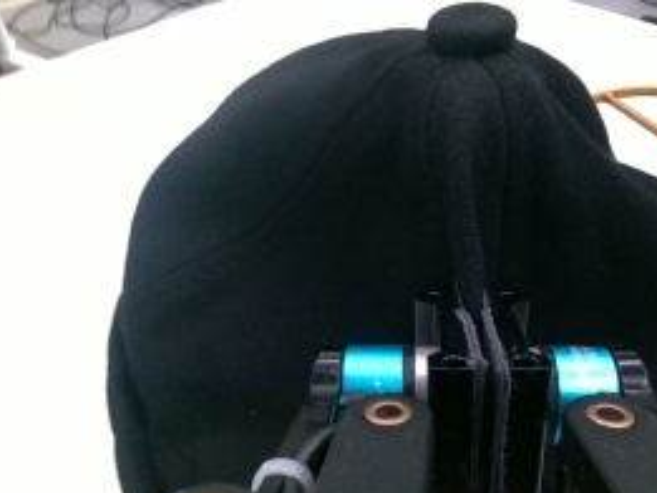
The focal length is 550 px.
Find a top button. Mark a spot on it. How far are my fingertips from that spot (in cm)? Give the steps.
Where the fingertips would meet: pixel (459, 337), depth ≈ 11.4 cm
Top button: pixel (469, 28), depth ≈ 9.4 cm
Ahead = object depth - fingertip depth = 9.4 - 11.4 = -2.0 cm
Right of the fingertips ≈ 0.0 cm
Down from the fingertips ≈ -5.5 cm
Straight-line distance = √(ahead² + right² + down²) = √((-2.0)² + 0.0² + (-5.5)²) = 5.9 cm
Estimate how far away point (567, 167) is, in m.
0.097
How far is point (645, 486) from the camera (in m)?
0.059
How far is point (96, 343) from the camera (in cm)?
18.7
